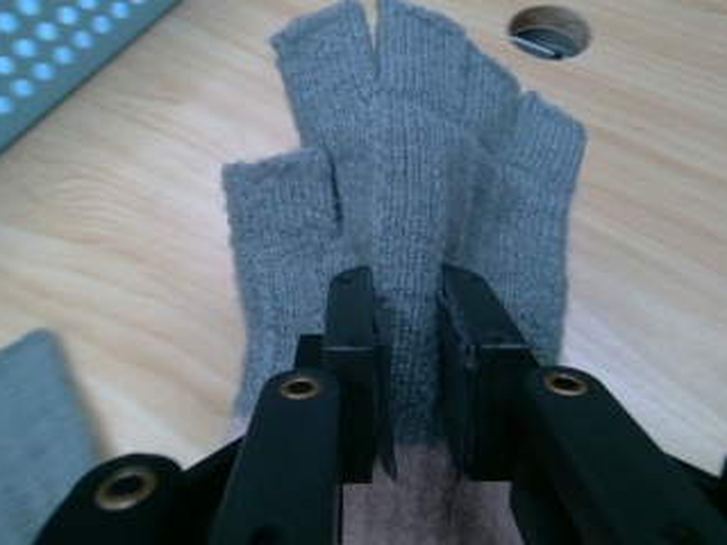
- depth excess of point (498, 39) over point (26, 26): 5.4 centimetres
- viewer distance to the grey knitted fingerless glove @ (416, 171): 10.8 centimetres
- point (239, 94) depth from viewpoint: 29.4 centimetres
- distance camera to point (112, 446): 20.7 centimetres
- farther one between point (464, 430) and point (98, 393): Point (98, 393)
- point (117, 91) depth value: 29.8 centimetres
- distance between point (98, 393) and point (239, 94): 18.4 centimetres
